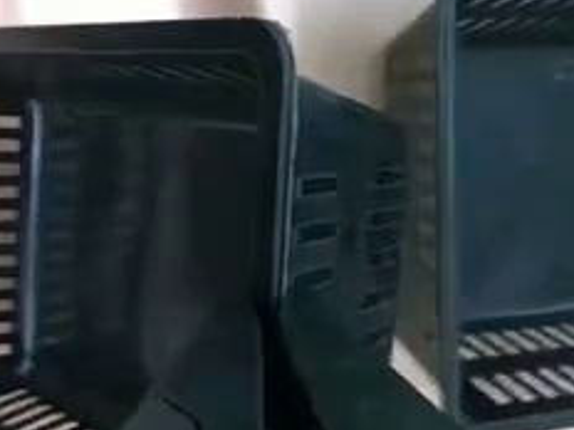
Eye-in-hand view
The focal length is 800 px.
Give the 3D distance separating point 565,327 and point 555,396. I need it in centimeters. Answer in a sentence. The distance separating point 565,327 and point 555,396 is roughly 5.1 centimeters.
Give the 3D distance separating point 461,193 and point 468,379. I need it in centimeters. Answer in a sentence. The distance separating point 461,193 and point 468,379 is roughly 6.0 centimeters.
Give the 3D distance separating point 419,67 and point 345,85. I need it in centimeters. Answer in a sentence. The distance separating point 419,67 and point 345,85 is roughly 3.6 centimeters.
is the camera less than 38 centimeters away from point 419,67 yes
